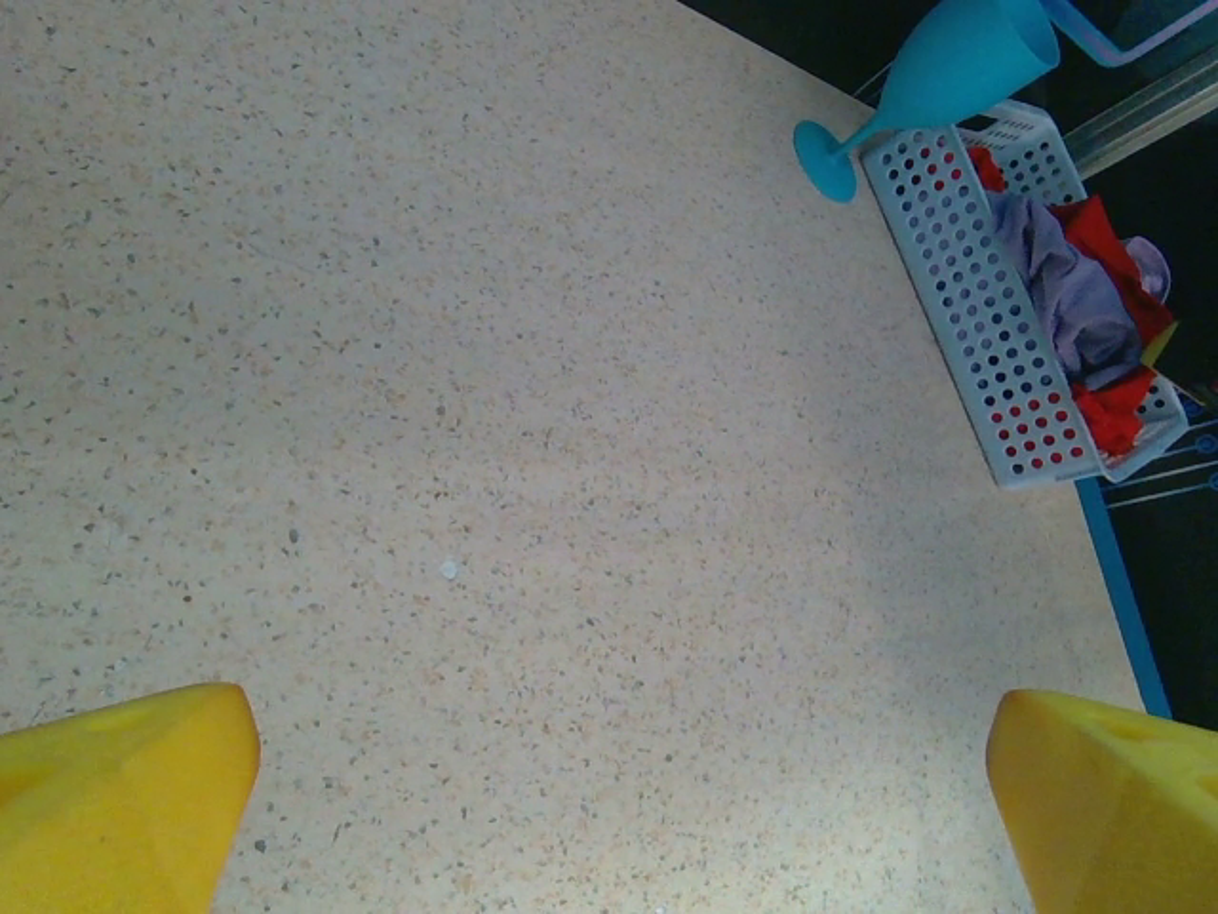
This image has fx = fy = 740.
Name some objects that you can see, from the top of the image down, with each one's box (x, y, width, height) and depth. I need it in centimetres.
white plastic basket: [862, 103, 326, 384], 58.4 cm
purple cloth: [988, 192, 154, 198], 54.9 cm
red cloth: [1051, 196, 123, 261], 56.2 cm
purple cloth: [1123, 236, 47, 67], 66.6 cm

